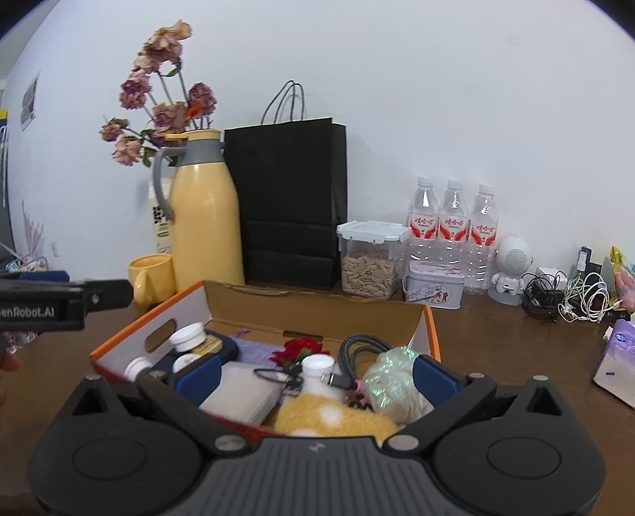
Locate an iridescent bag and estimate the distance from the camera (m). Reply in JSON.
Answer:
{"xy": [391, 383], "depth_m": 0.221}

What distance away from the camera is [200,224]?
0.47 meters

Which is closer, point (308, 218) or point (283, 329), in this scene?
point (283, 329)

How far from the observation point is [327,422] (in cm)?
20.0

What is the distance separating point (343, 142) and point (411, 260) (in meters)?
0.27

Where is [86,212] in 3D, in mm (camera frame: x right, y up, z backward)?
(-989, 314, -939)

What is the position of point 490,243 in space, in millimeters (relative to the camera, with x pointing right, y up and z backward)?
(334, 84, -501)

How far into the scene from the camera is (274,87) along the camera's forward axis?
0.56m

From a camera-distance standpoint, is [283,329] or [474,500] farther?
[283,329]

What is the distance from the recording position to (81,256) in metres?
1.05

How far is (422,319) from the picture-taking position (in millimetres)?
346

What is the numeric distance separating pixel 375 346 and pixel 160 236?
52.5 centimetres

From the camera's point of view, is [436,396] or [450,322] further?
[450,322]

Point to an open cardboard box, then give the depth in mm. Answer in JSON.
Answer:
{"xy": [314, 313], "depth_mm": 397}

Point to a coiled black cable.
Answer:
(357, 349)

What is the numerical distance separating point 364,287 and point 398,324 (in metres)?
0.17

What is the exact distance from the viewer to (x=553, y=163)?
0.44 m

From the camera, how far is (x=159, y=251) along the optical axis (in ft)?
1.97

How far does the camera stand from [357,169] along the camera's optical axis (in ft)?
1.93

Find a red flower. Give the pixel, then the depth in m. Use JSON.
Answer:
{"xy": [300, 349], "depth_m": 0.290}

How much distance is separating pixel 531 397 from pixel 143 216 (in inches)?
40.41
